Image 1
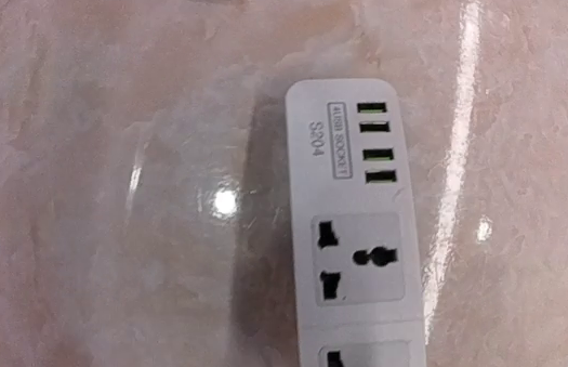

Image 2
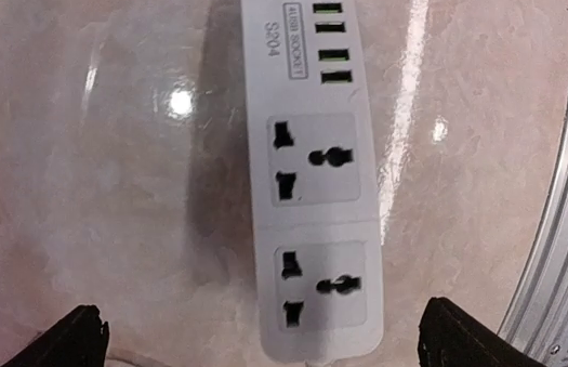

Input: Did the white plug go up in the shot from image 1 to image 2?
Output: yes
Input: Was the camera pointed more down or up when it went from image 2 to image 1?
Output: up
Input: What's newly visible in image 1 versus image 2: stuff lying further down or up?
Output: up
